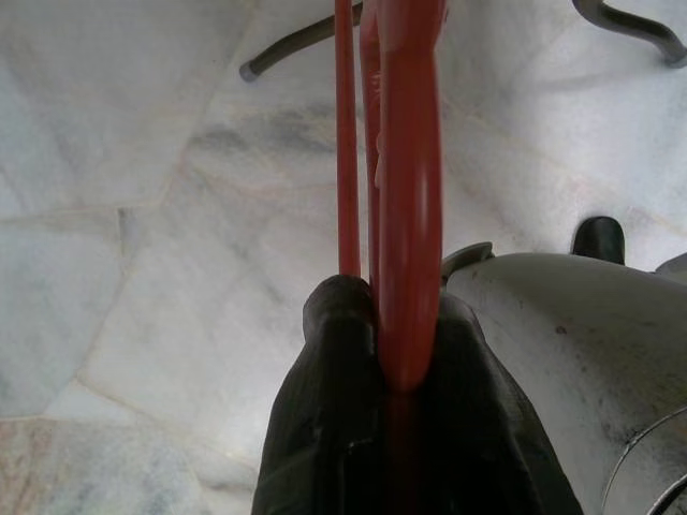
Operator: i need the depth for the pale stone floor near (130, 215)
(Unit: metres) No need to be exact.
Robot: 0.68 m
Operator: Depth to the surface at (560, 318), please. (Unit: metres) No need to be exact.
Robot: 0.16 m
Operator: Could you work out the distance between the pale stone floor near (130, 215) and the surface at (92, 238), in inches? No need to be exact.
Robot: 3 in
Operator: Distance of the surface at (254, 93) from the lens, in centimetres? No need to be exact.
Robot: 65 cm
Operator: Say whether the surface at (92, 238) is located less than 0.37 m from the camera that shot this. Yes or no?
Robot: no
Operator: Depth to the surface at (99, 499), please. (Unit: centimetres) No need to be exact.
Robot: 71 cm
